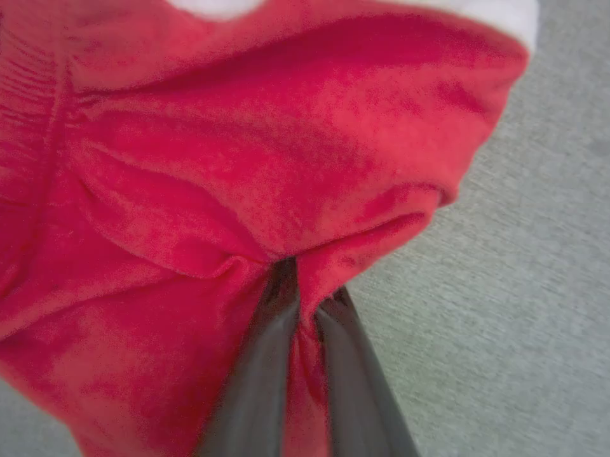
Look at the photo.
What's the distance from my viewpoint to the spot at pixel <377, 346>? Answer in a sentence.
The distance between the camera and the spot at pixel <377, 346> comes out to 0.107 m.
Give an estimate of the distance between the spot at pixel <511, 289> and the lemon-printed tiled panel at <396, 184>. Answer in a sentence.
No lemon-printed tiled panel in view, so I can't say.
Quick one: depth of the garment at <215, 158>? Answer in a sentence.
Seen from the camera, the garment at <215, 158> lies at a depth of 0.095 m.
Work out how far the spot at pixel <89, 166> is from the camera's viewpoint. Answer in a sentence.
The spot at pixel <89, 166> is at a depth of 0.095 m.
